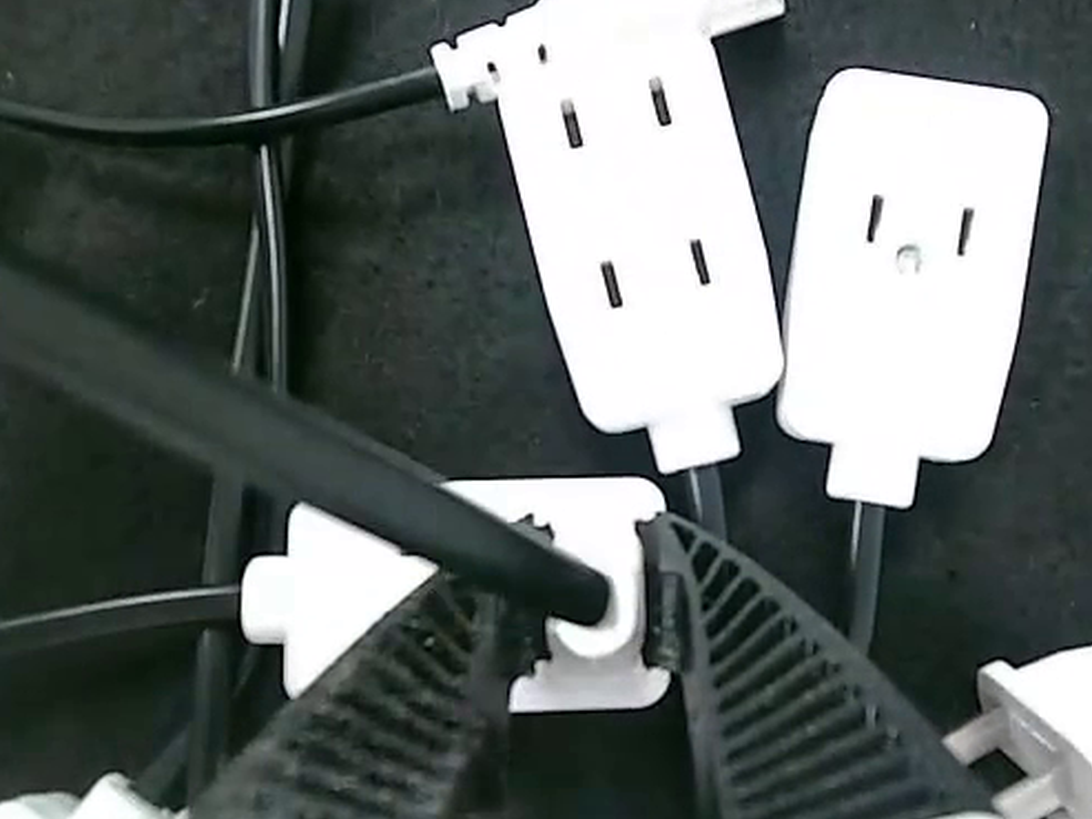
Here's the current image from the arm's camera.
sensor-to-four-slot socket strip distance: 12.9 centimeters
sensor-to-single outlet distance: 13.0 centimeters
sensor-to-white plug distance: 12.1 centimeters
